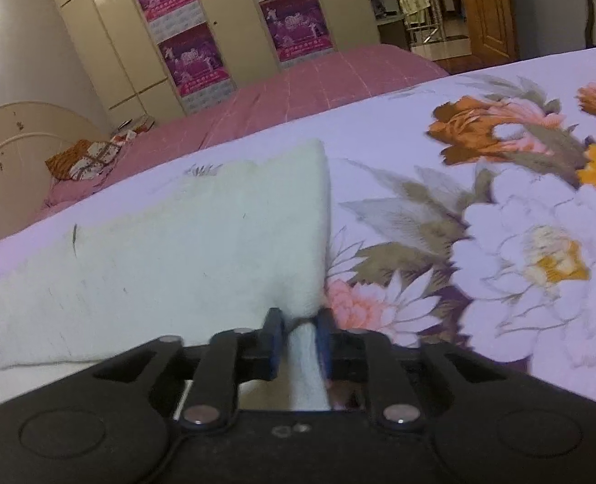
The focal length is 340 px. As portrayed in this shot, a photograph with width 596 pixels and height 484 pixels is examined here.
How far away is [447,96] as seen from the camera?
29.0 cm

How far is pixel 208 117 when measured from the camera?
5.208 feet

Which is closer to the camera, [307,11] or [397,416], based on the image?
[397,416]

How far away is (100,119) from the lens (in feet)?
6.841

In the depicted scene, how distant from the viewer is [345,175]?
24.0 centimetres

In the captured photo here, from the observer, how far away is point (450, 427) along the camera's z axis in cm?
5.0

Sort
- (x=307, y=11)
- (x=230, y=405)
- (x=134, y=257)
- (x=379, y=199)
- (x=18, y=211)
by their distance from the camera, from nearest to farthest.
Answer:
(x=230, y=405), (x=379, y=199), (x=134, y=257), (x=18, y=211), (x=307, y=11)

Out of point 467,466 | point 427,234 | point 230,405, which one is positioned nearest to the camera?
point 467,466

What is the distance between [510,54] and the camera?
2032 mm

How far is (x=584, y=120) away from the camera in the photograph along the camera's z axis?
0.643 ft

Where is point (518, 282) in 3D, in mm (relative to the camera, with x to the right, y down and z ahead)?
(104, 19, 135)

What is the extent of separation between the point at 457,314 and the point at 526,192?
0.098 m

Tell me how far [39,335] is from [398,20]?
2.897 m

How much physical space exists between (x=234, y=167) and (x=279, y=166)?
49mm

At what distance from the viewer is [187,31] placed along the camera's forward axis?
1910mm

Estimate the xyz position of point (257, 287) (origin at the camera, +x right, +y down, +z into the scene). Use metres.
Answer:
(-0.020, 0.023, 0.168)

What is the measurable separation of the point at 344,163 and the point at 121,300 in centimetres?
19.1

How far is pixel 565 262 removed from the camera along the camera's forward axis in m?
0.129

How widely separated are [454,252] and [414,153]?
0.103 metres

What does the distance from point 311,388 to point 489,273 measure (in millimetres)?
99

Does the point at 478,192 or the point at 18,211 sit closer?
the point at 478,192

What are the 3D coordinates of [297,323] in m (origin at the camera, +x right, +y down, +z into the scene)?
(0.000, 0.036, 0.146)

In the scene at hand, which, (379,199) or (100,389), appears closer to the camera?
(100,389)
